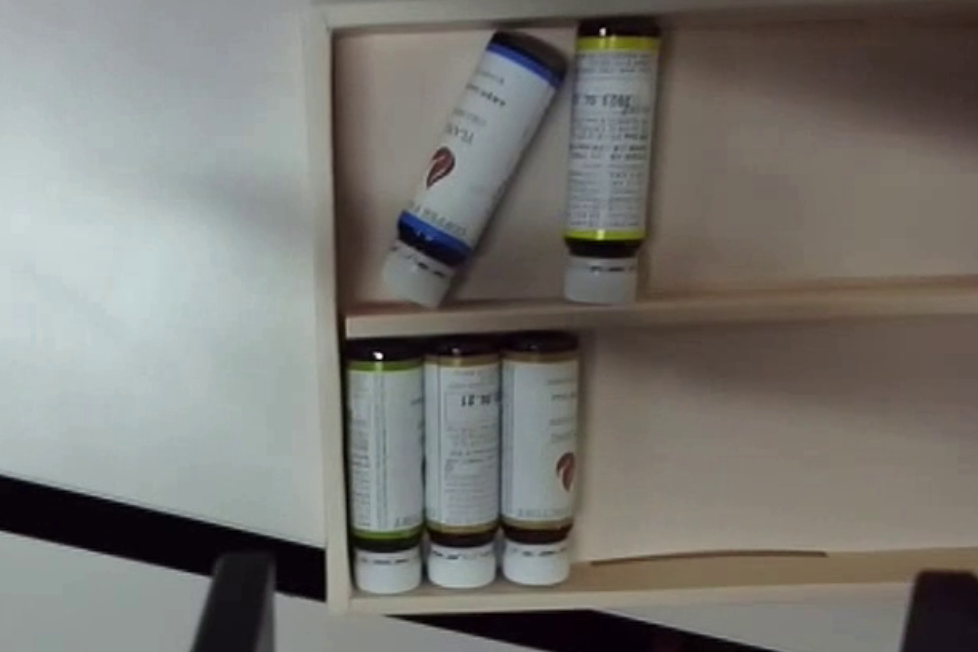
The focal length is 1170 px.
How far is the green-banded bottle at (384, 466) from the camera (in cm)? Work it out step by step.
Real size ≈ 7.8 cm
Edge pixels: (384, 347), (384, 593)
Size in pixels = 593 − 347 = 246 px
Depth = focal length × real size ÷ size in pixels = 1170 × 7.8 ÷ 246 = 37.1 cm
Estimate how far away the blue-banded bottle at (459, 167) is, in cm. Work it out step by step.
Real size ≈ 2.4 cm
Edge pixels: (433, 154), (507, 191)
Size in pixels = √((507 − 433)² + (191 − 154)²) = 83 px
Depth = focal length × real size ÷ size in pixels = 1170 × 2.4 ÷ 83 = 33.8 cm
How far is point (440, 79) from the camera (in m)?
0.345
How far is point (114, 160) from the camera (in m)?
0.349
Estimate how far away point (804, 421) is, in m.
0.379
